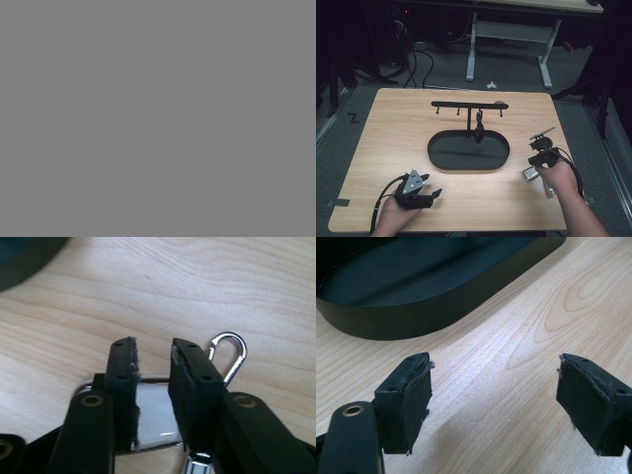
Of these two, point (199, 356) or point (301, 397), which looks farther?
point (301, 397)

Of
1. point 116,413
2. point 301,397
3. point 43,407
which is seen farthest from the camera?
point 301,397

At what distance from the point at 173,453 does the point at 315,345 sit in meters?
0.11

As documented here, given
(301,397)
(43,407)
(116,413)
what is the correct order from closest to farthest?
1. (116,413)
2. (43,407)
3. (301,397)

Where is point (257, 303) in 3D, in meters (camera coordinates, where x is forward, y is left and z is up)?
(0.165, -0.060, 0.031)

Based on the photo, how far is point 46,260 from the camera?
0.462 feet

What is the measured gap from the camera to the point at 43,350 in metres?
0.14

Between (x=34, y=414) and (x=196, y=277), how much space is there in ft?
0.41

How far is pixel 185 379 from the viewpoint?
8.3 cm

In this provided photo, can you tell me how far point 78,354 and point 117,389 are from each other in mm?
80

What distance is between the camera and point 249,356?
16.3 cm

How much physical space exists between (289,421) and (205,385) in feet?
0.38

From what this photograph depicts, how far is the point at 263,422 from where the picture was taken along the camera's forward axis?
6.7 centimetres

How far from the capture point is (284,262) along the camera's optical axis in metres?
0.17

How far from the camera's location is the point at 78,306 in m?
0.15

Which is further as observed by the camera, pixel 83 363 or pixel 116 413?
pixel 83 363

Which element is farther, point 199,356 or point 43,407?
point 43,407

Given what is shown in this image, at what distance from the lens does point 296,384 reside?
167 millimetres

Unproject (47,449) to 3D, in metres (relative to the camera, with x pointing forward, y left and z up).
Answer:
(0.064, 0.028, -0.024)

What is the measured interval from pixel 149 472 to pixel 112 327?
87 millimetres

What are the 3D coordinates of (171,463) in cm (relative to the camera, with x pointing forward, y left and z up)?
(15.5, -0.7, -6.3)

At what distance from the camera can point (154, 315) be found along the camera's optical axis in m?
0.15

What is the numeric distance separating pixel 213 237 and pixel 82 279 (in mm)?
83
